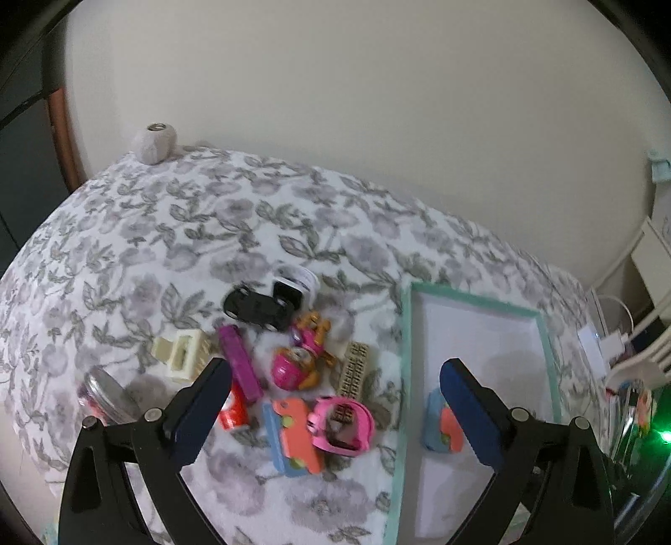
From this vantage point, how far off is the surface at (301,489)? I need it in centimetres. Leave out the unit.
17.2

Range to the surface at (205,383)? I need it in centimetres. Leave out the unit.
8.6

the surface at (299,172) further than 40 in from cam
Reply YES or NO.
NO

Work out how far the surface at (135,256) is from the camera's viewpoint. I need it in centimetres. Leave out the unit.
28.6

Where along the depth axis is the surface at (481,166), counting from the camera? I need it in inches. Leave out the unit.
15.4

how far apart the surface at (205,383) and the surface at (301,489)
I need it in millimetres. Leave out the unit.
164

